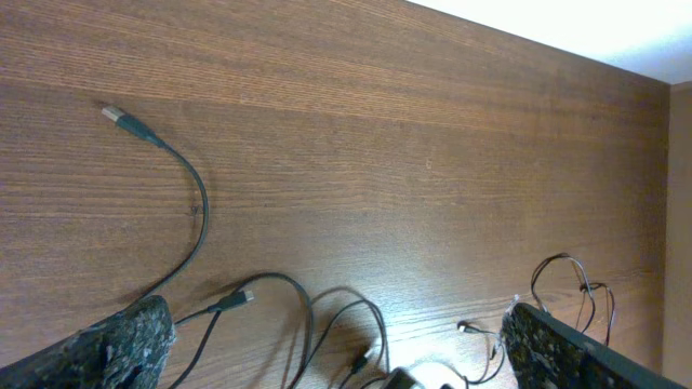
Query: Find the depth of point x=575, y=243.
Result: Point x=575, y=243 sits about 61.8 cm away.
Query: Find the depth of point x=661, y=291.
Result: Point x=661, y=291 sits about 78.8 cm away.
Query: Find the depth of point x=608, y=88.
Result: Point x=608, y=88 sits about 65.8 cm away.
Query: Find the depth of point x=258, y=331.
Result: Point x=258, y=331 sits about 35.0 cm away.
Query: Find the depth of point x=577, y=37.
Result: Point x=577, y=37 sits about 54.5 cm away.
